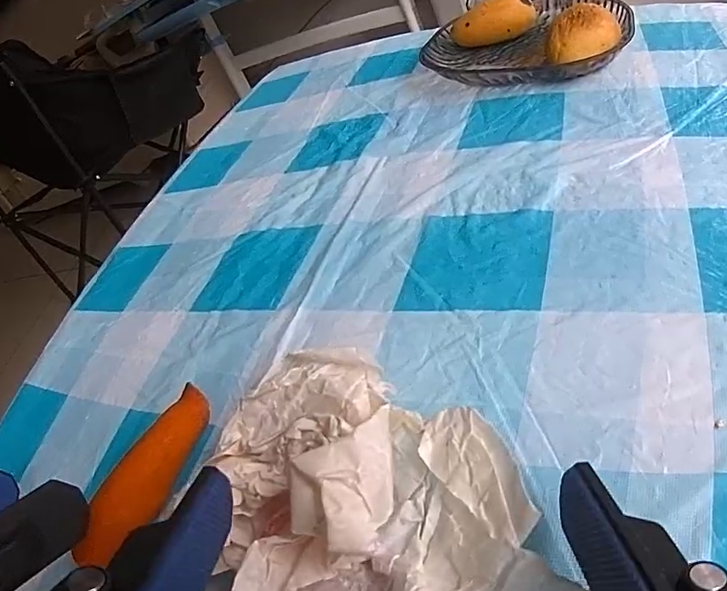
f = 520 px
1. Judge whether the crumpled white paper wrapper @ (x=397, y=537) lies more than 0.3 metres away from the camera.
nope
2. Judge whether the blue-checked table @ (x=652, y=281) lies more than 0.27 metres away from the camera.
nope
3. Judge whether the point at (x=477, y=190) lies more than 0.1 metres away from the camera.
yep
4. Judge whether the point at (x=58, y=315) lies more than 0.88 metres away from the camera.
yep
5. Judge whether the point at (x=459, y=240) lies more than 0.08 metres away from the camera.
yep
